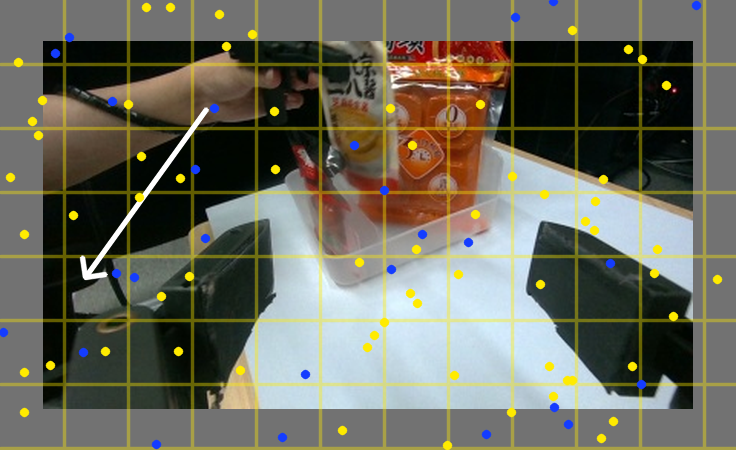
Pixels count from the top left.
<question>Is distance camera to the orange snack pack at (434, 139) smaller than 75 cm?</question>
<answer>Yep.</answer>
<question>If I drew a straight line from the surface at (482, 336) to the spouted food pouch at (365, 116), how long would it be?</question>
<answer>21.9 cm.</answer>
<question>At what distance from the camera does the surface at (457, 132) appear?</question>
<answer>39.2 cm.</answer>
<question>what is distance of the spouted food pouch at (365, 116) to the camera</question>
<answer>28.9 cm.</answer>
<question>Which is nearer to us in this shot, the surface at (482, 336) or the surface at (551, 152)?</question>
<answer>The surface at (482, 336).</answer>
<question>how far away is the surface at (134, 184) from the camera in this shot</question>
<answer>123.6 cm.</answer>
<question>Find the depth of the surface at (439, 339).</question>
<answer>30.0 cm.</answer>
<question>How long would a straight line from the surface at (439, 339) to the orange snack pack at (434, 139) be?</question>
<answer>22.9 cm.</answer>
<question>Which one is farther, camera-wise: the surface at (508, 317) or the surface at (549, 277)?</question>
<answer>The surface at (508, 317).</answer>
